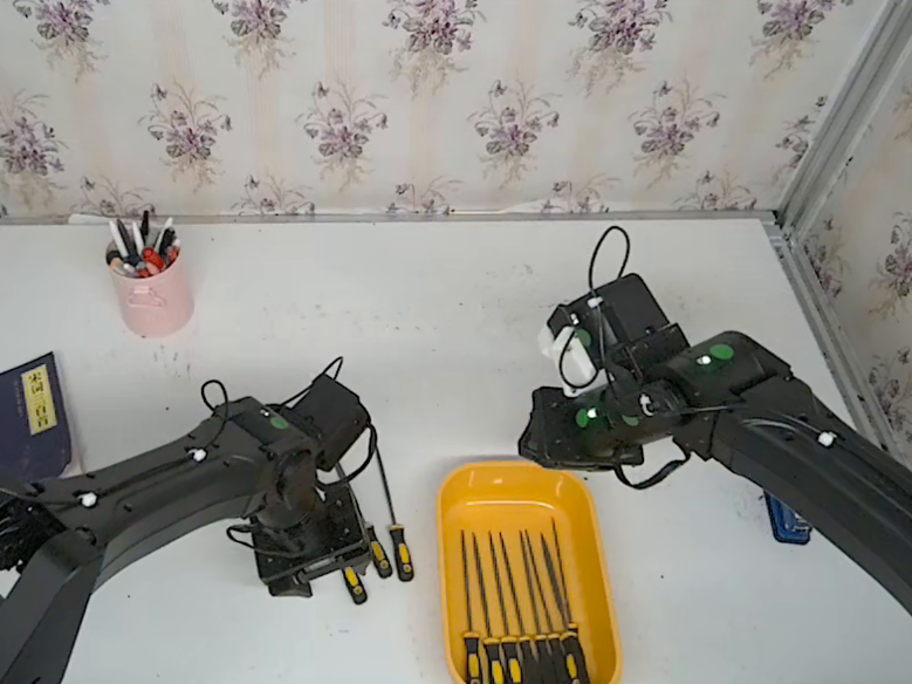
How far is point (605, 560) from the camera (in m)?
0.882
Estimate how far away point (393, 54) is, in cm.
107.9
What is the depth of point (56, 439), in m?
0.977
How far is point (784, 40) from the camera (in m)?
1.068
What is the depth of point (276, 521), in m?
0.722
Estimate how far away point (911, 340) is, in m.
1.050
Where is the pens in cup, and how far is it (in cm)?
(138, 251), 106.1 cm
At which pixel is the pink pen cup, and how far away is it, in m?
(159, 303), 1.038 m
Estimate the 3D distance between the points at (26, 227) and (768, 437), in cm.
104.2
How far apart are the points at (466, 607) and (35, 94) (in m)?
0.818
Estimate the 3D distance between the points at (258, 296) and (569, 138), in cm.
48.3
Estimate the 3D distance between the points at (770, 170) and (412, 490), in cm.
71.3
